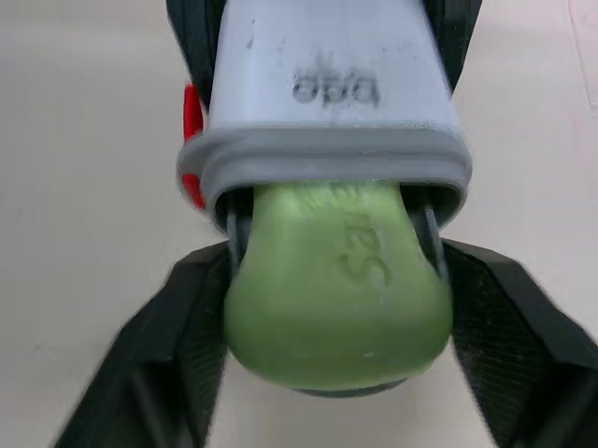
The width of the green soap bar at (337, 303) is 45 mm.
